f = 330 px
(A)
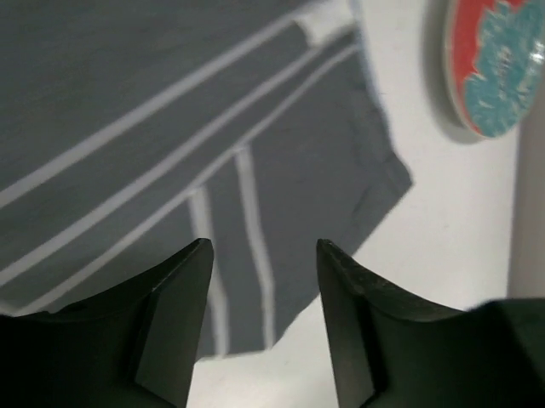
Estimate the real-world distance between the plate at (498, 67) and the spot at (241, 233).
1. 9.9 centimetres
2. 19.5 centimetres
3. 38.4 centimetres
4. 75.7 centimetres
3. 38.4 centimetres
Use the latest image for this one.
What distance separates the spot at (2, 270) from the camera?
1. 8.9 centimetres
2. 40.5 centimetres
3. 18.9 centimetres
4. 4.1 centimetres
3. 18.9 centimetres
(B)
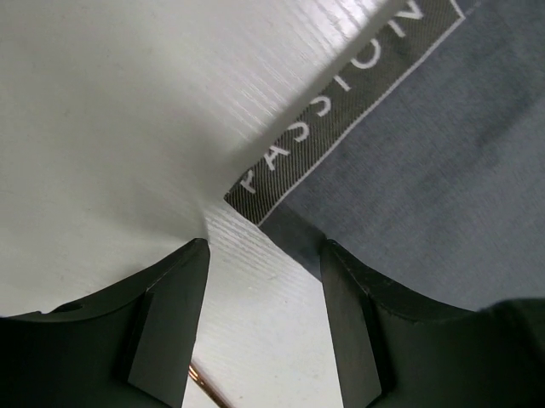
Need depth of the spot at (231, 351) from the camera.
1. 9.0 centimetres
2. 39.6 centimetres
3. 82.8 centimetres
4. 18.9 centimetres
4. 18.9 centimetres
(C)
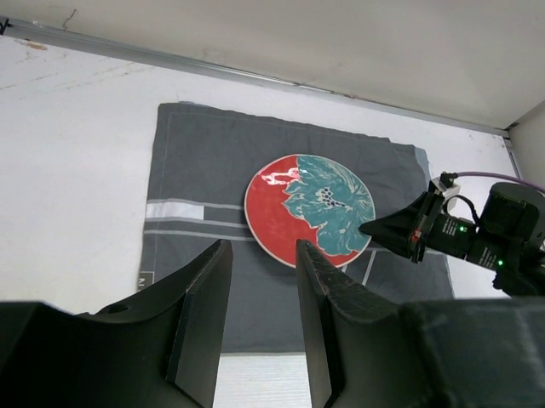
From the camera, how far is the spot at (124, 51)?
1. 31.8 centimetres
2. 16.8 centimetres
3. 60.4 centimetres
3. 60.4 centimetres
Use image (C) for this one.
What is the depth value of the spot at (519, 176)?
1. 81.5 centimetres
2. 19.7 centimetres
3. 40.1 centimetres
1. 81.5 centimetres
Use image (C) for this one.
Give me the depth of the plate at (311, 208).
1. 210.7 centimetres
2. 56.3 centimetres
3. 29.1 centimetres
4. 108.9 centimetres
2. 56.3 centimetres
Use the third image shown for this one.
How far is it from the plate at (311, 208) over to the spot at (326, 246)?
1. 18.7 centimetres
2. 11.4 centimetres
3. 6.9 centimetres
3. 6.9 centimetres
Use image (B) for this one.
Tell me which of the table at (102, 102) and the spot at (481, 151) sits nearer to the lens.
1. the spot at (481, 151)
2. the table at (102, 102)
2. the table at (102, 102)
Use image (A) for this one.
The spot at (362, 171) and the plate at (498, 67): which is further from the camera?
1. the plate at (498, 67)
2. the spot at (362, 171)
1. the plate at (498, 67)
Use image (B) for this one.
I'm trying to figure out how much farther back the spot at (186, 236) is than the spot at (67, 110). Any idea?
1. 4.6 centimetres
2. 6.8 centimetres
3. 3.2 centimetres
3. 3.2 centimetres
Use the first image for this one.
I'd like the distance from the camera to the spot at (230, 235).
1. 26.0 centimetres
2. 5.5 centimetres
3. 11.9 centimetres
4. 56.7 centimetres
1. 26.0 centimetres
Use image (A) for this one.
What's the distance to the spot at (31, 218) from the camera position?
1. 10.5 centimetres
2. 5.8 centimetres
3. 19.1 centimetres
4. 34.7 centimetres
3. 19.1 centimetres
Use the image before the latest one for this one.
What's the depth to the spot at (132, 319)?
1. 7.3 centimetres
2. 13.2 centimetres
1. 7.3 centimetres
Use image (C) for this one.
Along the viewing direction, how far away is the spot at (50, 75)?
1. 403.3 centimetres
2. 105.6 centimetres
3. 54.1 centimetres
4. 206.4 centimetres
3. 54.1 centimetres
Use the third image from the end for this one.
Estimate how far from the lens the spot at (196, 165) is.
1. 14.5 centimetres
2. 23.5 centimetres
2. 23.5 centimetres
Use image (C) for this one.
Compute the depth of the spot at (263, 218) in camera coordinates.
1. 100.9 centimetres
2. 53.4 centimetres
2. 53.4 centimetres
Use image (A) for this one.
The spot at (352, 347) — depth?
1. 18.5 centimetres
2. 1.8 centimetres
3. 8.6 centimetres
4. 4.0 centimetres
3. 8.6 centimetres
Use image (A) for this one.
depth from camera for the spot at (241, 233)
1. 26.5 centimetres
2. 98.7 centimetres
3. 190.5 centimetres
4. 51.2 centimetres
1. 26.5 centimetres
